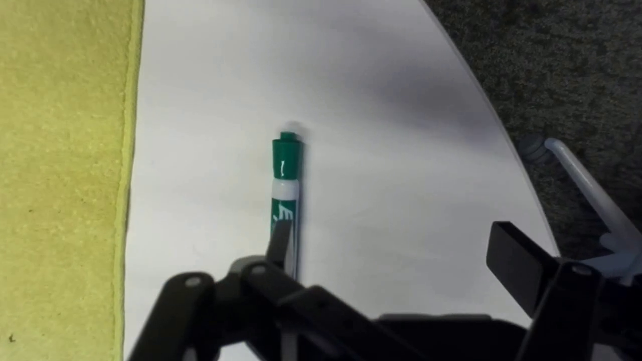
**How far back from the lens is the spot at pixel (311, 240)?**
251mm

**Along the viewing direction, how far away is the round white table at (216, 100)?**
232mm

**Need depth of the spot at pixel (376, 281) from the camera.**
256mm

